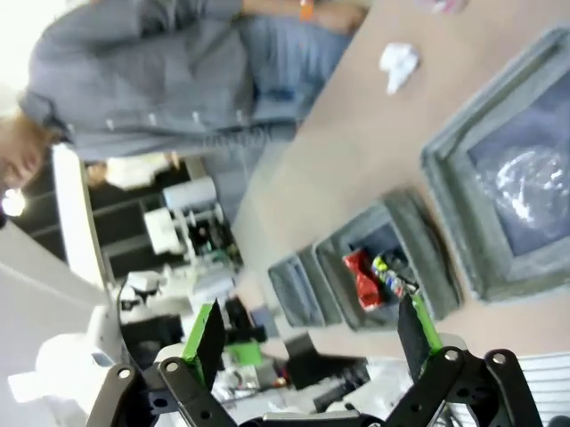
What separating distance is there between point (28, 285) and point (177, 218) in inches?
134.30

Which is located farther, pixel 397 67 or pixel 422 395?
pixel 397 67

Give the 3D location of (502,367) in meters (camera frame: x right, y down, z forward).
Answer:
(0.069, 0.046, 0.078)

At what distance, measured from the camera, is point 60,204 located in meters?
5.048

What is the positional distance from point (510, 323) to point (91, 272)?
606.1 cm

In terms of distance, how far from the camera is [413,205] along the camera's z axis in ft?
1.601

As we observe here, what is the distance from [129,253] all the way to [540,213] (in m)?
6.551

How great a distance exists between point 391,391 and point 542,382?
20.72 inches

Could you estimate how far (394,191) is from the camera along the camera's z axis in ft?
1.815

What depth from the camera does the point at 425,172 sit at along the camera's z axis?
39.0 cm

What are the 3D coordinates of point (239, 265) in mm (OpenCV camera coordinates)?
(-758, 762, 5643)

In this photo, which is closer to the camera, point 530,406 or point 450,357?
point 530,406

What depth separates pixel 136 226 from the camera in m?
6.030

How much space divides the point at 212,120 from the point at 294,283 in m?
0.619

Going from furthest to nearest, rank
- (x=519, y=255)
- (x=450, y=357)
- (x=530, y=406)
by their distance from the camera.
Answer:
(x=519, y=255) > (x=450, y=357) > (x=530, y=406)

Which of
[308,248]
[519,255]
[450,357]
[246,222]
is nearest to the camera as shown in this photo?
[450,357]

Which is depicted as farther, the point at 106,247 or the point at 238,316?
the point at 106,247

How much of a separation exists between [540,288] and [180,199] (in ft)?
18.316

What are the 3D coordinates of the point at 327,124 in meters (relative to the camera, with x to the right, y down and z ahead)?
(0.095, -0.206, 0.672)

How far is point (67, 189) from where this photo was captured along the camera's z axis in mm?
5144

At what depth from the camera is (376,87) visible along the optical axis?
50.9 centimetres

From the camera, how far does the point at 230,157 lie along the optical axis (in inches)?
173.52

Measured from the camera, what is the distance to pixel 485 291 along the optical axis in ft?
1.167
